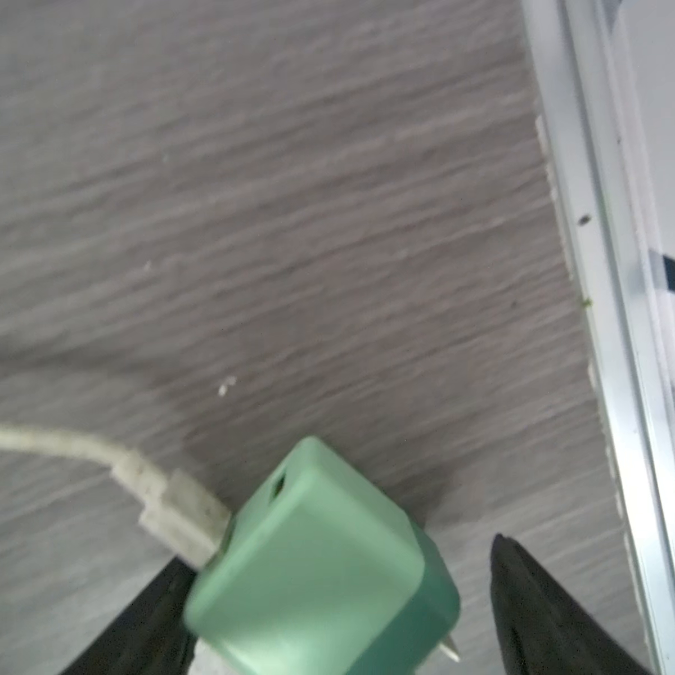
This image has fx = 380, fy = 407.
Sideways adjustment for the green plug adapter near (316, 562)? 0.9 cm to the left
